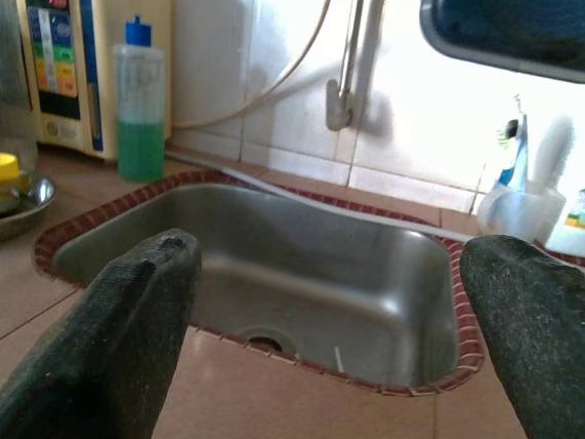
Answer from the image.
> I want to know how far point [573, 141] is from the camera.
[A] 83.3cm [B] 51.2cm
[B]
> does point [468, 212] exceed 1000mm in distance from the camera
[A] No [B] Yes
[A]
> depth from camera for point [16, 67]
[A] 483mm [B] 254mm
[A]
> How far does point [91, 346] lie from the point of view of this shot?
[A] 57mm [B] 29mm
[A]
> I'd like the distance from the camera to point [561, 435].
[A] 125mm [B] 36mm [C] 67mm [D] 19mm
[C]
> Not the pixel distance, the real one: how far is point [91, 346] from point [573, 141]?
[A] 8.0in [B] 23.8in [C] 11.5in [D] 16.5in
[B]
